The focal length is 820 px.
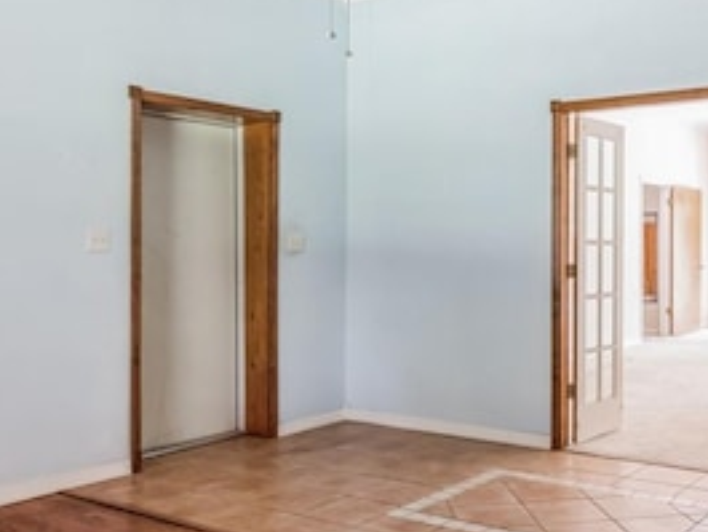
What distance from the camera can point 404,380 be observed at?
18.7ft

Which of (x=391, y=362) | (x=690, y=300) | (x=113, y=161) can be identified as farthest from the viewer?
(x=690, y=300)

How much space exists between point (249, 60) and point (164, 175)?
88 centimetres

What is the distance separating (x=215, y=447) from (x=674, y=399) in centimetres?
354

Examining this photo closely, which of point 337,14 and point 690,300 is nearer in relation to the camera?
point 337,14

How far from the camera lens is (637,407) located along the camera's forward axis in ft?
20.0

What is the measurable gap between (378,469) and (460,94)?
2.43 m

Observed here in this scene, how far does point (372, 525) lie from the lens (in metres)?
3.69

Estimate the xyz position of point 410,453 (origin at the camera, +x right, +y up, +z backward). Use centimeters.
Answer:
(36, -112, -499)

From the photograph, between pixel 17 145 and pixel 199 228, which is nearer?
pixel 17 145

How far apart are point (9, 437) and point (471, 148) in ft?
9.92

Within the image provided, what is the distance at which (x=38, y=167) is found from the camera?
4.39 metres

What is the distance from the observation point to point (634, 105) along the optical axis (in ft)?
15.1

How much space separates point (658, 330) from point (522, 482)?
7.22 meters

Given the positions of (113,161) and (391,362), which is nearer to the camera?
(113,161)

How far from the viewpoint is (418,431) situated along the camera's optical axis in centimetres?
554

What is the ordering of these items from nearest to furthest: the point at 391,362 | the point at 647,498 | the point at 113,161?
1. the point at 647,498
2. the point at 113,161
3. the point at 391,362

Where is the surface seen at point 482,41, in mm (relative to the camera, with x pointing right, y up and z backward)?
(846, 1456, -5245)

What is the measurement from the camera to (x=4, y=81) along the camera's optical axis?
427 cm

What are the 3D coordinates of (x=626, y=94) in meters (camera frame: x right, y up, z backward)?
(1.59, 1.00, -4.56)

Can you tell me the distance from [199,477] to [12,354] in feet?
3.67

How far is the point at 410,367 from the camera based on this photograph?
567 centimetres

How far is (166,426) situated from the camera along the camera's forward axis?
5303 mm
